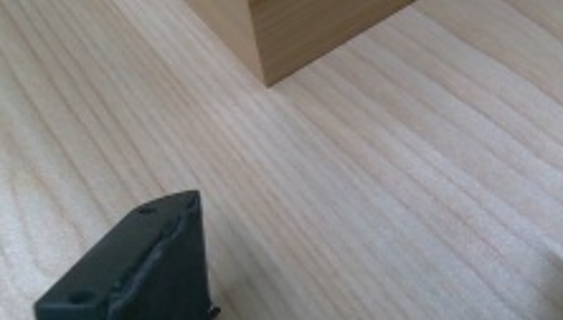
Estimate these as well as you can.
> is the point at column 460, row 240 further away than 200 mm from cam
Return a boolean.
false
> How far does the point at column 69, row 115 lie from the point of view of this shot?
about 132 mm
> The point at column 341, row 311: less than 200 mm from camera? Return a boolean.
true
